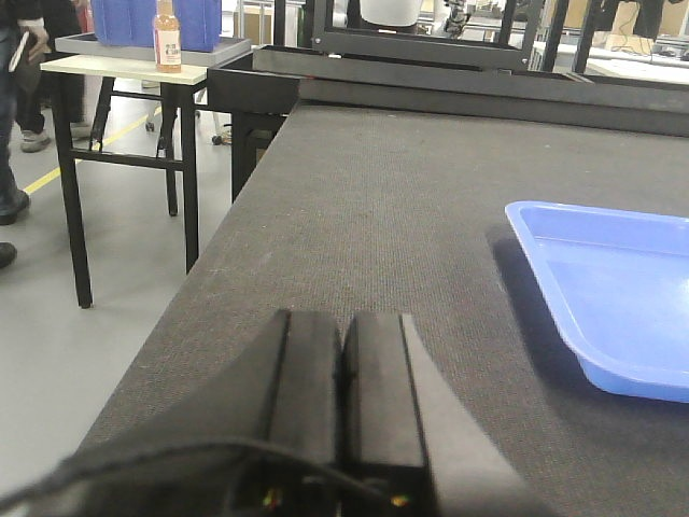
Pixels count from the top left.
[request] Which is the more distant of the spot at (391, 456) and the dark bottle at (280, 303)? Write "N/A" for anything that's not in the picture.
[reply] N/A
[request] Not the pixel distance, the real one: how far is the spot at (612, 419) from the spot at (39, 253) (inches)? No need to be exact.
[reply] 78
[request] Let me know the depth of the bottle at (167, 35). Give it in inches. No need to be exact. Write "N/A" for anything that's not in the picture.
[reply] 50
